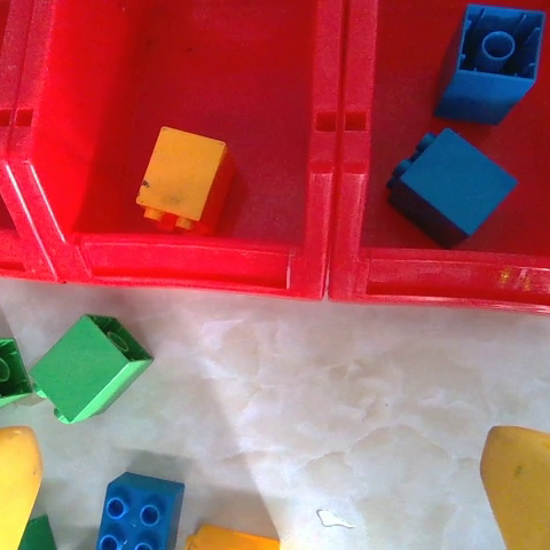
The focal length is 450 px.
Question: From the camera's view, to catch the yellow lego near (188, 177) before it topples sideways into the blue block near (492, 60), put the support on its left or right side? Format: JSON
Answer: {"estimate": "right"}

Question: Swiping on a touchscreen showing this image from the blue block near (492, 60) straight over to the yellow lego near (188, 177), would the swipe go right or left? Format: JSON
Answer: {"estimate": "left"}

